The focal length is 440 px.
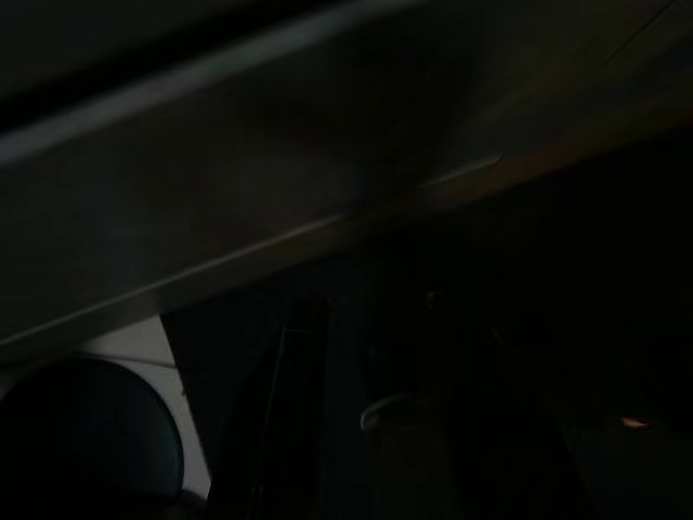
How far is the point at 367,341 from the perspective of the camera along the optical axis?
0.589 metres

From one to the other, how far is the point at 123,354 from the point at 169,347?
0.216ft

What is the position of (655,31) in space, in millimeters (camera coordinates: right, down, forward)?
(130, -95, 187)

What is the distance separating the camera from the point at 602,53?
19.1 cm

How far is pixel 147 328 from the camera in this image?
62.5 cm

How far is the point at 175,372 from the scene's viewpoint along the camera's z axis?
0.622 m

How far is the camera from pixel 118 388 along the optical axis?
610 mm

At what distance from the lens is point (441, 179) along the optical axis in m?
0.360

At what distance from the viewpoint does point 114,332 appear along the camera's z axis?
0.616 m

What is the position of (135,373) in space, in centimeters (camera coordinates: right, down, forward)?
(-30.0, 16.5, 61.8)

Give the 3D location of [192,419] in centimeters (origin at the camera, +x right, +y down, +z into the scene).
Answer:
(-21.7, 22.7, 60.7)

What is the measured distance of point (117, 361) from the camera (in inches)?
24.42

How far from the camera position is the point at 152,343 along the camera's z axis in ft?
2.049

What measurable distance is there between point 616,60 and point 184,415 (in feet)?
2.038

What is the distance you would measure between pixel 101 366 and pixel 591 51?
66.7 centimetres
